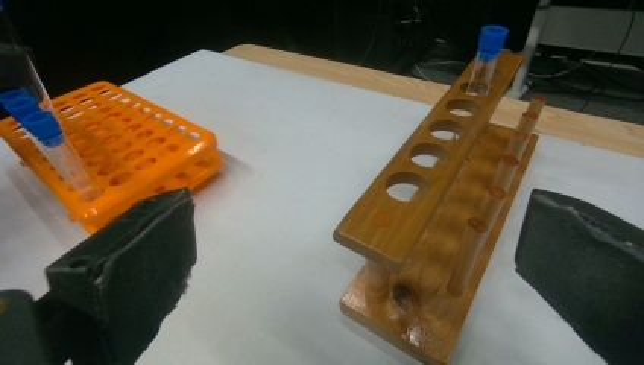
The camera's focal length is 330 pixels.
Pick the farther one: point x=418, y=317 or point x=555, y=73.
point x=555, y=73
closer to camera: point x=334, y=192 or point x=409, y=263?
point x=409, y=263
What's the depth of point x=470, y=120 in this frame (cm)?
21.0 cm
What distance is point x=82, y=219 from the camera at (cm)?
23.6 cm
